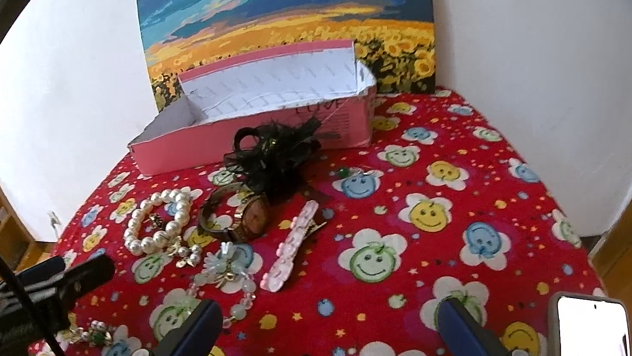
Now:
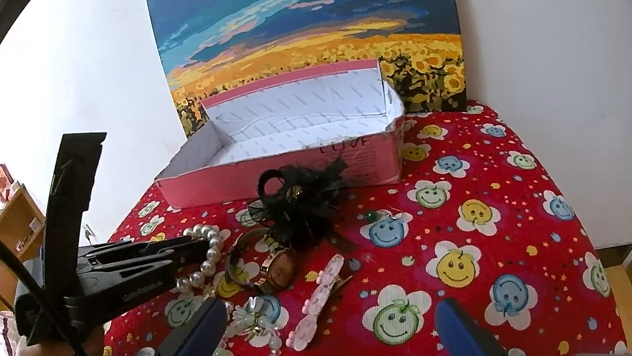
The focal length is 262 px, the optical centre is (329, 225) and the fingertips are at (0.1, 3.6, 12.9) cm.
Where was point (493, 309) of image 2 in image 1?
[468, 251]
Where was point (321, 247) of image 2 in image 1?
[293, 199]
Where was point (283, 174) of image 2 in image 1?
[259, 131]
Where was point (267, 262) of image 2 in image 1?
[242, 207]
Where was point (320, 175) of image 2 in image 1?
[296, 130]
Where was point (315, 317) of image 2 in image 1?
[290, 257]
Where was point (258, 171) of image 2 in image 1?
[234, 129]
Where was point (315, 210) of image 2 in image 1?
[291, 159]
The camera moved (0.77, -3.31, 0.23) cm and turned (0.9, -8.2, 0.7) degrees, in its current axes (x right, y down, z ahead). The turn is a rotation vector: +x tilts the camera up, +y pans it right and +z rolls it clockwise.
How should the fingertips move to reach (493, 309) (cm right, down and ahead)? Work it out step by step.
Match in image 1: (468, 251)
Lens distortion: too large to triangulate
Depth by eye ~ 12.7 cm
Right of the camera ~ 9.7 cm
Down from the camera ~ 5.0 cm
Offset = (right, down, depth) - fingertips = (9.7, 5.0, 12.7) - (0.1, 3.6, 12.9) = (9.6, 1.4, -0.2) cm
Would the fingertips close on that exact spot? no
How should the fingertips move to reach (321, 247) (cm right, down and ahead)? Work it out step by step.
Match in image 1: (293, 199)
Lens distortion: small
With the camera's turn undone = (293, 199) rotated by (-0.9, 8.2, -0.7) degrees = (330, 204)
Shift in y = 204 - 247 = -43 px
Pixels from centre = 204 - 225 = -21 px
Depth = (focal length * move down - pixels from centre * move ahead) / shift = (262 * (-3.31) - (-21) * 0.23) / (-43) = (-867.22 - (-4.83)) / (-43) = -862.39 / (-43) = 20.1 cm
Right of the camera = (x - centre x) * depth / focal length = (321 - 329) * 20.1 / 262 = -0.6 cm
Down from the camera = (y - centre y) * depth / focal length = (247 - 225) * 20.1 / 262 = 1.7 cm
Offset = (right, down, depth) - fingertips = (-0.6, 1.7, 20.1) - (0.1, 3.6, 12.9) = (-0.7, -1.9, 7.2) cm
Would the fingertips close on that exact spot? no
